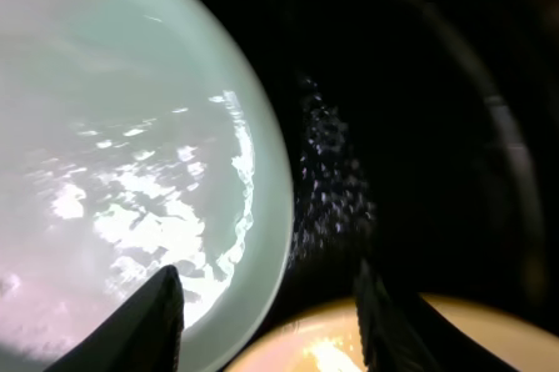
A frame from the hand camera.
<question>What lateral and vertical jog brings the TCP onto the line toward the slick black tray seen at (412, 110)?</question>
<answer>right: 0.056 m / up: 0.021 m</answer>
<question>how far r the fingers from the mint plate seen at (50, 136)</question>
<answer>roughly 0.106 m</answer>
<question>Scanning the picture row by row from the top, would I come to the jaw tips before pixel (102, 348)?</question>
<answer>yes</answer>
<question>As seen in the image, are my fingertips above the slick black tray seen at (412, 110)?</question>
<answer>no</answer>
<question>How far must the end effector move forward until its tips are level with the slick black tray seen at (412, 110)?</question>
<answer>roughly 0.071 m</answer>
